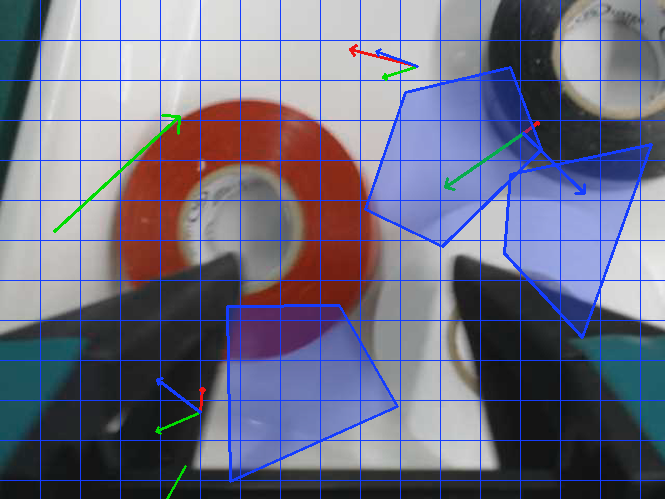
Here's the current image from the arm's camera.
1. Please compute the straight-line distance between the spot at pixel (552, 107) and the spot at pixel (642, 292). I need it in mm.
53 millimeters
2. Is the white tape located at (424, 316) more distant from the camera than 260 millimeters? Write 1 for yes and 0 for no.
0
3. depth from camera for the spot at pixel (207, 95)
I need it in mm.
208 millimeters
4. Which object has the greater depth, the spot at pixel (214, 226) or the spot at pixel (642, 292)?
The spot at pixel (214, 226)
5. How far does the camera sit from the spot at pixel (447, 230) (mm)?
175 millimeters
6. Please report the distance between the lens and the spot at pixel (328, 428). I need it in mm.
195 millimeters
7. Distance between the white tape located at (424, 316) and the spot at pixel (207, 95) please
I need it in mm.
97 millimeters
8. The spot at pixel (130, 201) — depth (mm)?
192 millimeters
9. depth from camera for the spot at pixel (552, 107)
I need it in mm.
173 millimeters
